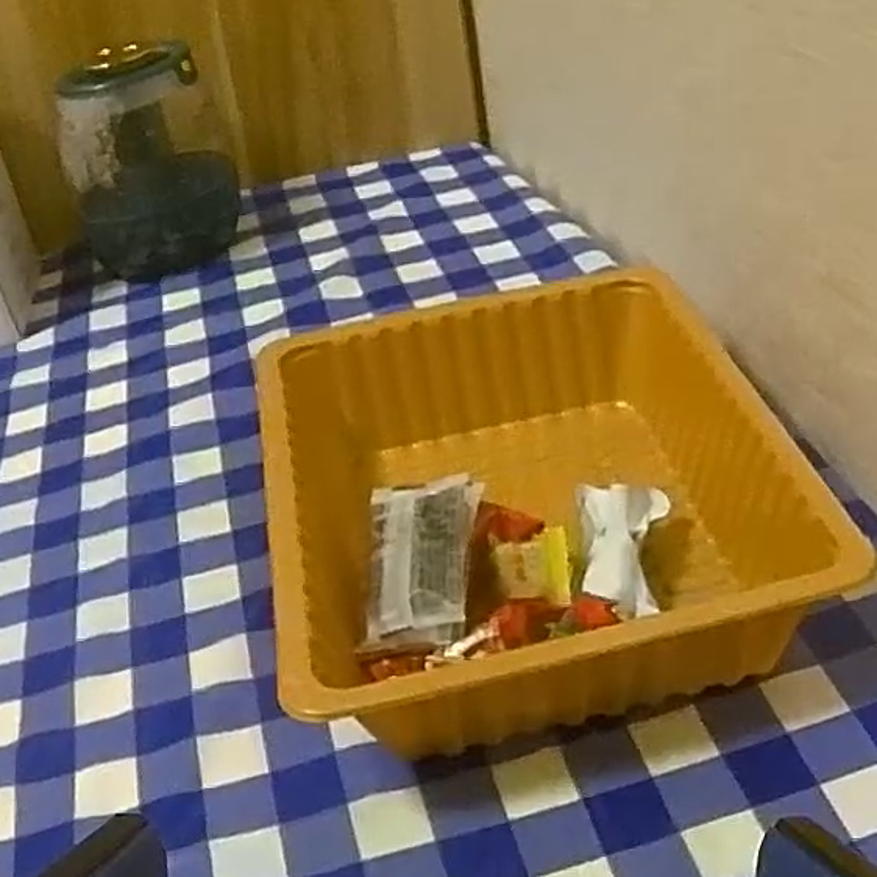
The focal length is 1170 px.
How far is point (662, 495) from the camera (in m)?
0.53
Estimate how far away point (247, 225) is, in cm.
90.5
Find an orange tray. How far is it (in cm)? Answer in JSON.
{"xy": [539, 395], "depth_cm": 62.4}
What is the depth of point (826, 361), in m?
0.54
